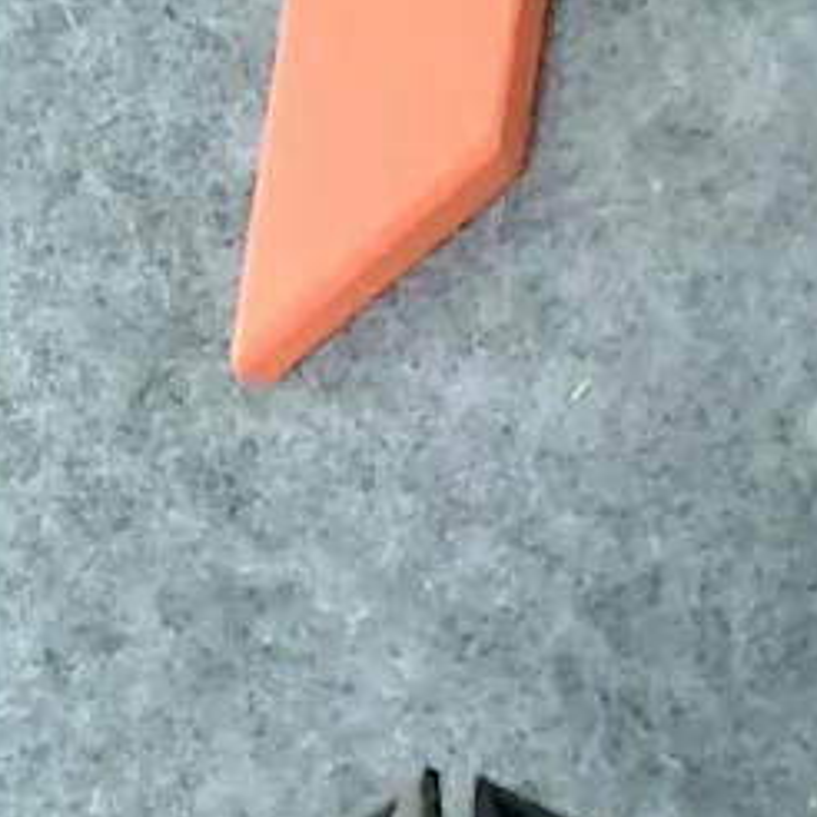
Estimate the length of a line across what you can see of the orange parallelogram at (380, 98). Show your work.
Actual span ≈ 2.7 cm
Opposite edges: (269, 82), (532, 121)
Span in pixels = √((532 − 269)² + (121 − 82)²) = 266 px
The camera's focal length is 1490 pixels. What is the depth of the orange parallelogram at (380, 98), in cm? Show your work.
Distance from the camera = focal length × actual span / span in pixels = 1490 × 2.7 / 266 = 15.1 cm
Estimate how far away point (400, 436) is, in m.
0.150
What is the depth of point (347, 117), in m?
0.145
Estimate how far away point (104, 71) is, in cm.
16.1
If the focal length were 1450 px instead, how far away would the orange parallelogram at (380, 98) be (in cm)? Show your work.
Distance from the camera = focal length × actual span / span in pixels = 1450 × 2.7 / 266 = 14.7 cm
